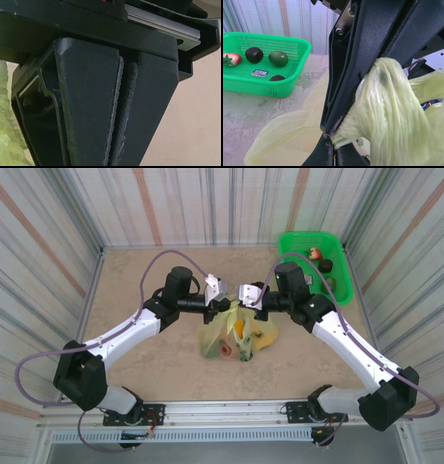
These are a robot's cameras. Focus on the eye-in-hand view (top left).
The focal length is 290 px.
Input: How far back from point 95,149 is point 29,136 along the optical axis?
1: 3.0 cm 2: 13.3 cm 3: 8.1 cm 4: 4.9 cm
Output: 1: 3.0 cm
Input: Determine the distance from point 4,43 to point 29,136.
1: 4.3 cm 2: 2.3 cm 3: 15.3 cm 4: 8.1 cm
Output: 1: 4.3 cm
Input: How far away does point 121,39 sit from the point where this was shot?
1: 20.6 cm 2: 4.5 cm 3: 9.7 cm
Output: 3: 9.7 cm
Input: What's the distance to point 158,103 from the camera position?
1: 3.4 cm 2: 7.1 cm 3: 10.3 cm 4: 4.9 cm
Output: 3: 10.3 cm
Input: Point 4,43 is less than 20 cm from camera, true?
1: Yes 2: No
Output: 1: Yes
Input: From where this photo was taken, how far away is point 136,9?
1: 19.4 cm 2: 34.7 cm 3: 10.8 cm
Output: 3: 10.8 cm
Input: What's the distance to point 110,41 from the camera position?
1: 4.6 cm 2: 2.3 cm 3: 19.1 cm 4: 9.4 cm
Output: 4: 9.4 cm
